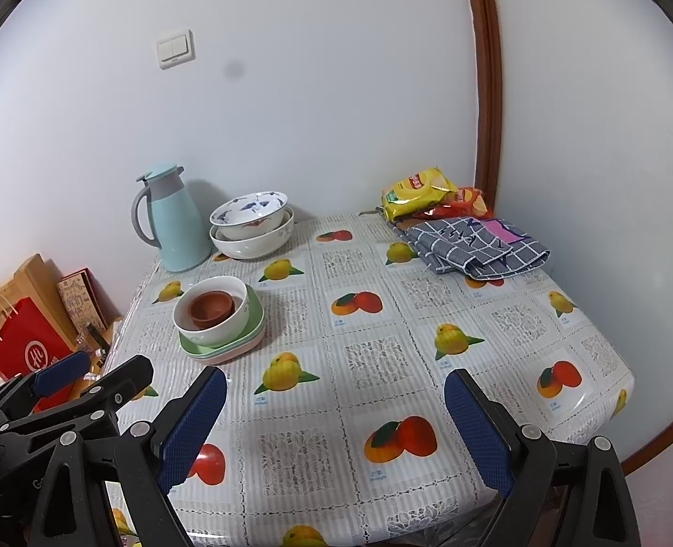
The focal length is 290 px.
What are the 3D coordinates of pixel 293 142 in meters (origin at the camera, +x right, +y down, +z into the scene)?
(-0.105, -0.323, 0.652)

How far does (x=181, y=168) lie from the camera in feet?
1.835

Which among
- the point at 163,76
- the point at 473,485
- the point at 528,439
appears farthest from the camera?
the point at 163,76

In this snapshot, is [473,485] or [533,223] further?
[533,223]

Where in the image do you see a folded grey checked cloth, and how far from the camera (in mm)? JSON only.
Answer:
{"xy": [475, 244], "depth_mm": 540}

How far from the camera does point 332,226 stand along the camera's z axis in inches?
27.99

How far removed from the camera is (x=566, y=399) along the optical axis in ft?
0.877

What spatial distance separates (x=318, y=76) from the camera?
22.43 inches

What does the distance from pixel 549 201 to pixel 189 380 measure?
2.758 ft

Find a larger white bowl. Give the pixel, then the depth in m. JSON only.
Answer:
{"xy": [251, 244], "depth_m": 0.553}

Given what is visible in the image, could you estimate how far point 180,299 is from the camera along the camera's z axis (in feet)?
1.320

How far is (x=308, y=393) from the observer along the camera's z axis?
1.116 feet

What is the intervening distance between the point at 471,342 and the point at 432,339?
6.0 centimetres

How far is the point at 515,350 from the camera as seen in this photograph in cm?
35.4

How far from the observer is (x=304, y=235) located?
680 mm

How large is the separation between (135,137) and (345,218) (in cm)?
60.3

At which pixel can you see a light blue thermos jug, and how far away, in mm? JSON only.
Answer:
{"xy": [170, 218], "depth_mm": 541}

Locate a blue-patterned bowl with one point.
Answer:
(249, 216)

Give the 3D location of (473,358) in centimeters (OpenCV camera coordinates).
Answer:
(19.1, 11.5, 35.6)

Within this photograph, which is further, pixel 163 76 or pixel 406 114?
pixel 406 114

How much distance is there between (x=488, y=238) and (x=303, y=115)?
0.510 meters
